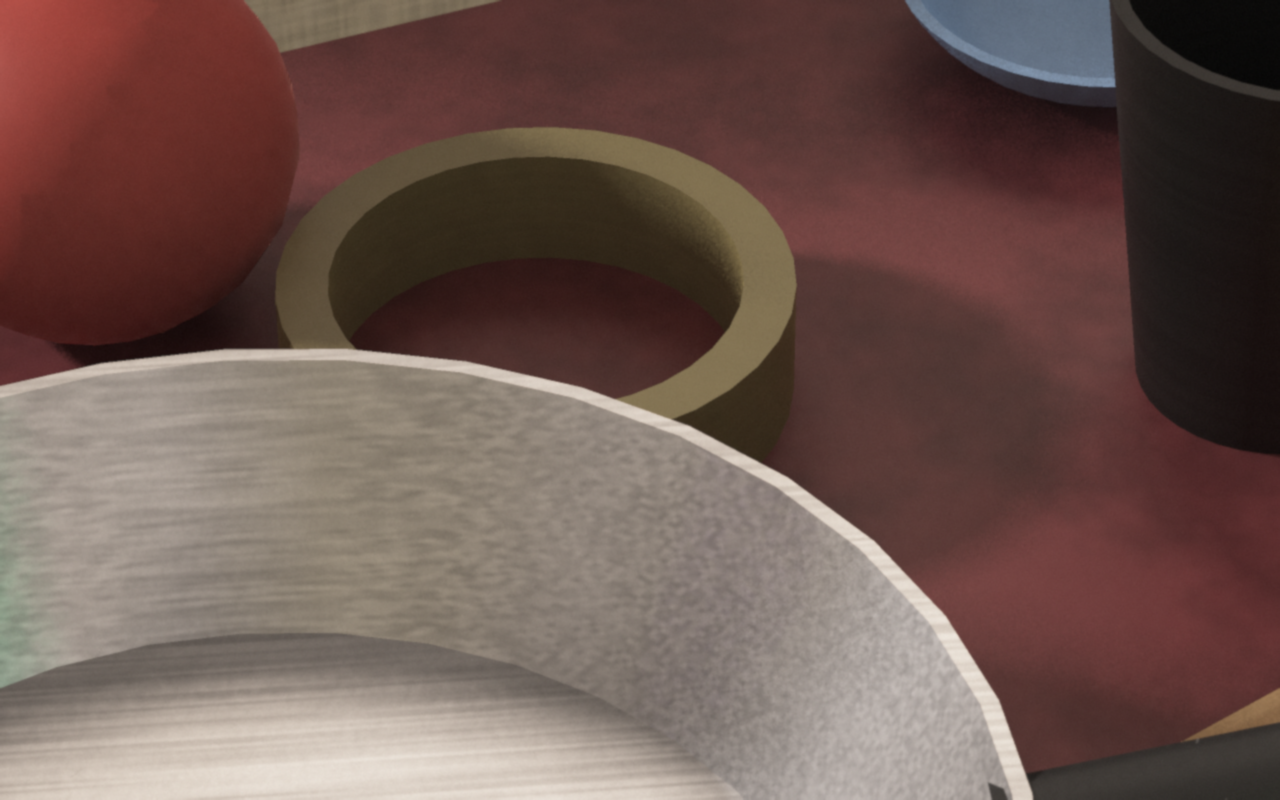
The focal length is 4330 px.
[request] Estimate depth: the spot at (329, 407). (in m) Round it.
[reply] 0.74 m
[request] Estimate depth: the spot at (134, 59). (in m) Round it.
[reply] 0.77 m
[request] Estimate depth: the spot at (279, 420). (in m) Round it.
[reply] 0.74 m
